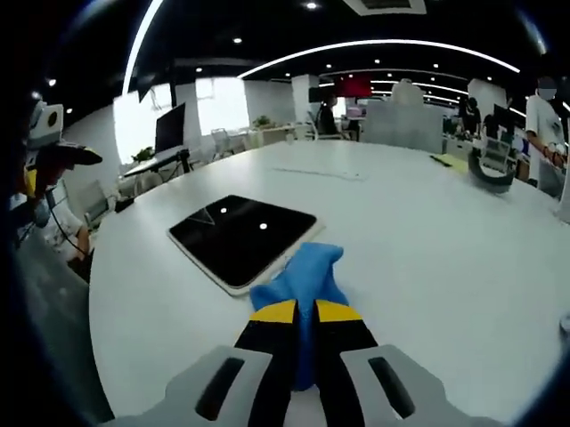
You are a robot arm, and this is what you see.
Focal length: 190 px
The range from the camera to point x=320, y=159 is 61 centimeters.
Comparing point x=219, y=112 with point x=214, y=178, the object at greater depth is point x=219, y=112.
By my estimate, point x=391, y=355 is 5 centimeters from the camera.
In camera coordinates, point x=244, y=133 has a depth of 402 centimeters.
